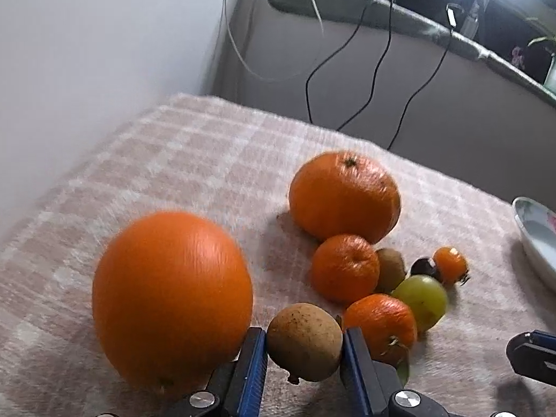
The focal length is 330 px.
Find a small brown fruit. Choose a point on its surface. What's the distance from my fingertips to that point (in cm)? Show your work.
Where the fingertips would meet: at (304, 339), depth ≈ 13.1 cm
Small brown fruit: at (305, 333), depth ≈ 10.6 cm
Forward = object depth - fingertip depth = 10.6 - 13.1 = -2.5 cm
Right of the fingertips ≈ 0.1 cm
Down from the fingertips ≈ -0.8 cm
Total distance = √(forward² + right² + down²) = √((-2.5)² + 0.1² + (-0.8)²) = 2.6 cm
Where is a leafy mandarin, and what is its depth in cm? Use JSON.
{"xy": [380, 325], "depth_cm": 13.9}
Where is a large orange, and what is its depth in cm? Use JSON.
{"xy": [171, 293], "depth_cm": 9.2}
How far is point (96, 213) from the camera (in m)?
0.17
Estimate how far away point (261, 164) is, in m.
0.27
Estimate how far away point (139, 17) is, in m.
0.23
